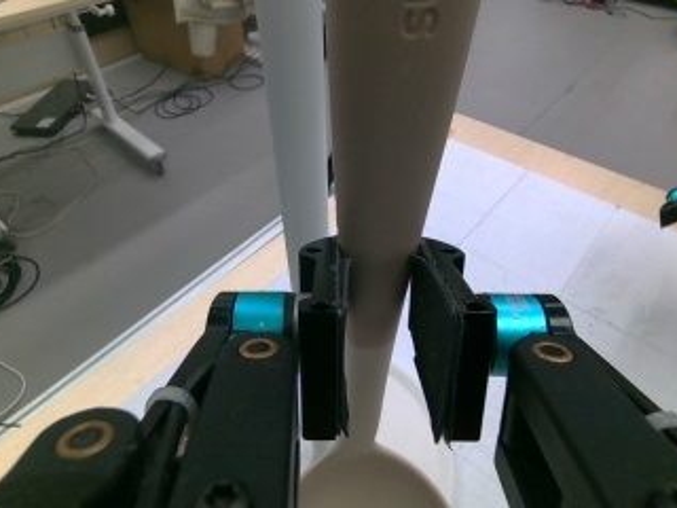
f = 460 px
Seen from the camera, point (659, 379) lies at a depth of 43 cm.
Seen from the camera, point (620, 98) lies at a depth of 199 cm.
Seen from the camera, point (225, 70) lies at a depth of 219 cm.
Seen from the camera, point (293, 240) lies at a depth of 19 cm.
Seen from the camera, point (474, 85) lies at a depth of 207 cm.
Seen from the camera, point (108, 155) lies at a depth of 176 cm.
